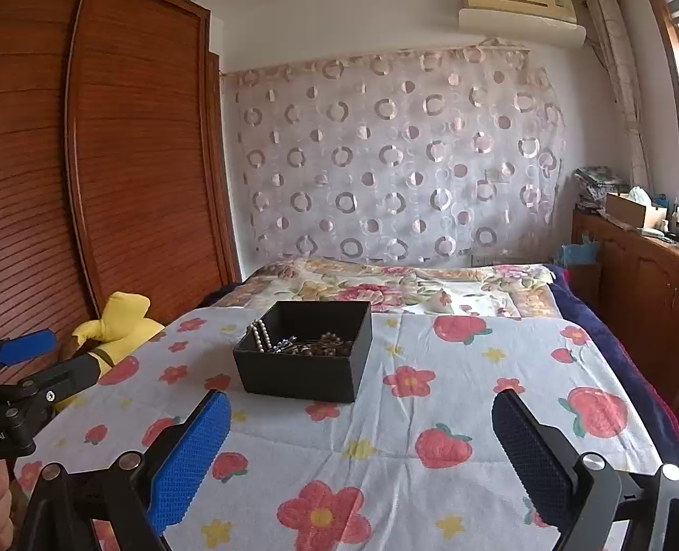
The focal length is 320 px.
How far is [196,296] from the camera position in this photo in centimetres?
127.6

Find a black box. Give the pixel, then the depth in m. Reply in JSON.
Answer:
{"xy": [306, 359], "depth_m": 0.300}

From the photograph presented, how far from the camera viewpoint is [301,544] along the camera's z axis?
0.163 m

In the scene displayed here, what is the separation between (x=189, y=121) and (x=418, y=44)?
1556 millimetres

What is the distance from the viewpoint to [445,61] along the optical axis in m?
1.709

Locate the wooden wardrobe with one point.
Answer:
[74, 159]

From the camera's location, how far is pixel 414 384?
32.5cm

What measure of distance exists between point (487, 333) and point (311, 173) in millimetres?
1998

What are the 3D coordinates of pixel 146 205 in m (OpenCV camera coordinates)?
(-0.691, -0.261, 0.990)

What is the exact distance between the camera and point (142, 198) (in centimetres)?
97.3

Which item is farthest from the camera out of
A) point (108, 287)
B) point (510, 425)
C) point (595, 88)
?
point (595, 88)

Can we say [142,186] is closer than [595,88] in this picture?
Yes

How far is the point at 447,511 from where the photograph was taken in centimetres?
17.5

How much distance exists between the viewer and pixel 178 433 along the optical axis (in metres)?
0.076

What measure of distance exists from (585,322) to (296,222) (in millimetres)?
1946

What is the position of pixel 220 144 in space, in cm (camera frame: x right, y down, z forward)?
(-88.9, -98.4, 215.6)

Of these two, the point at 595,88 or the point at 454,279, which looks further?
the point at 595,88

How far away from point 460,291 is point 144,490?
1261 mm

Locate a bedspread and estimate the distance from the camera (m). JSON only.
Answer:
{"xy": [415, 474], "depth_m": 0.214}

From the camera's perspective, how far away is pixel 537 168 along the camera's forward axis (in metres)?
1.762
